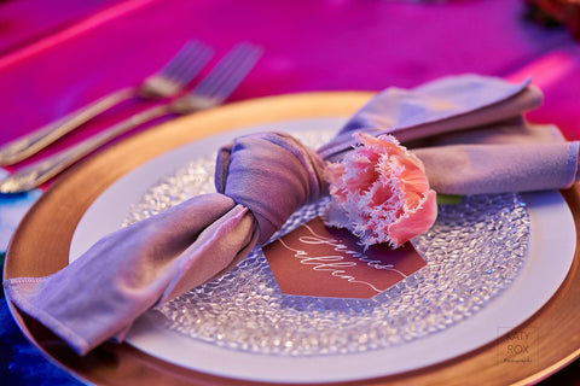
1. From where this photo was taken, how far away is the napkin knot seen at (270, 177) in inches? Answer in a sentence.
I'd say 19.9 inches.
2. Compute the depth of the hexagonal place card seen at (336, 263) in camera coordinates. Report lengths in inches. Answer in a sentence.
It's about 19.7 inches away.
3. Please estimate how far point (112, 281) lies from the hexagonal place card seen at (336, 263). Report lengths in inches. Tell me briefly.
Somewhere around 4.8 inches.
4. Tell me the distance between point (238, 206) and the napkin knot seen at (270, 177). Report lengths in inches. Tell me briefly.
Approximately 1.0 inches.
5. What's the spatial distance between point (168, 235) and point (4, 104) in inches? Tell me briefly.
About 12.2 inches, straight-line.
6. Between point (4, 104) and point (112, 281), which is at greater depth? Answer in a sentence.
It's point (4, 104).
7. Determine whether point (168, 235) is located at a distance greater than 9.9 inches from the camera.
Yes
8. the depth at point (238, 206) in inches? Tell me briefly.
Depth: 19.5 inches.
